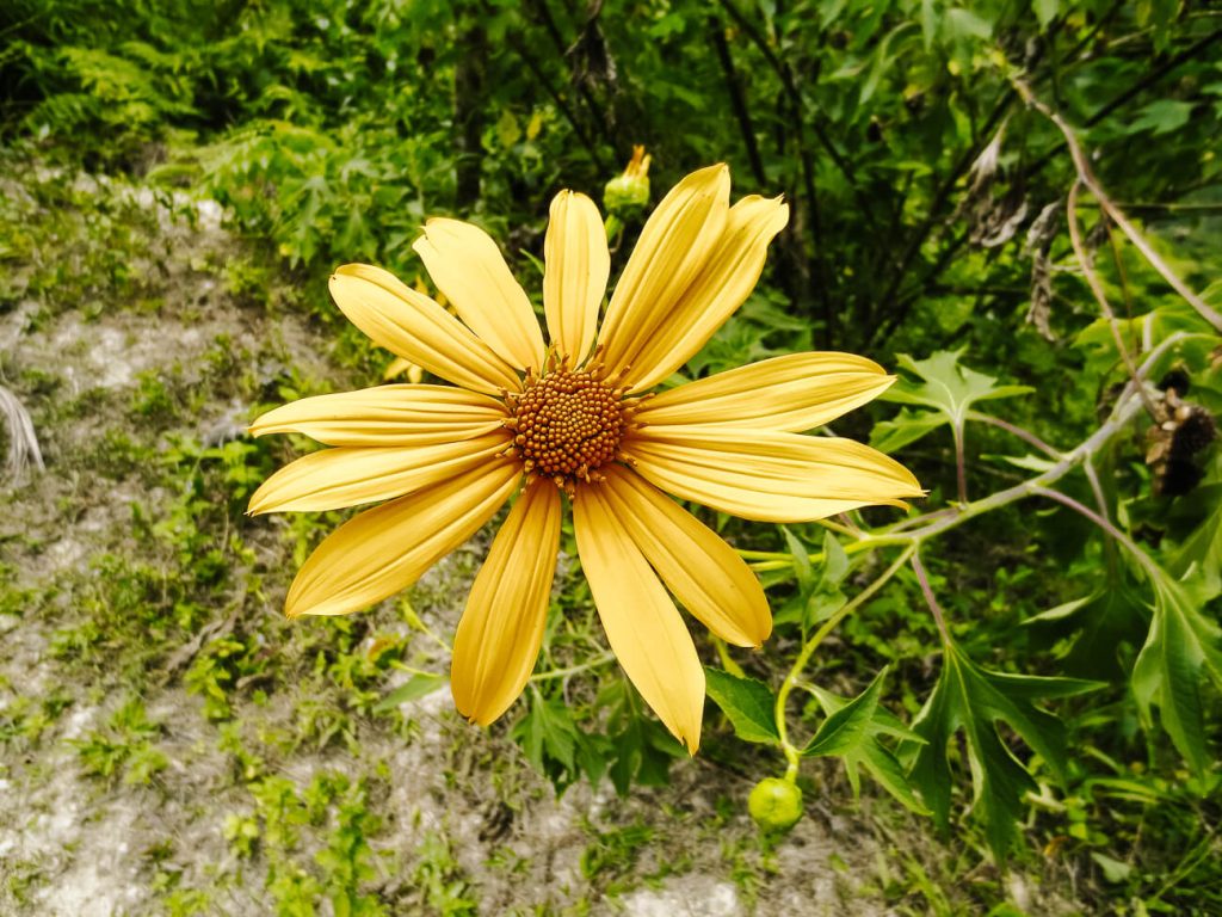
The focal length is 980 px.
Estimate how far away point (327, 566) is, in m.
0.18
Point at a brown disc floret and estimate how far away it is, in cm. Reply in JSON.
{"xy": [567, 424], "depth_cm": 20.3}
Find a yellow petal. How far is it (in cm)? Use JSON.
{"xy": [769, 472], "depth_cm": 19.6}
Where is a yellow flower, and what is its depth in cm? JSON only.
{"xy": [578, 444], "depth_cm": 20.3}
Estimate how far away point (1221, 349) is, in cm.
26.4
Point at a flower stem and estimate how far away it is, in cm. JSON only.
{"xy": [815, 644], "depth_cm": 20.2}
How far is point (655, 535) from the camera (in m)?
0.20
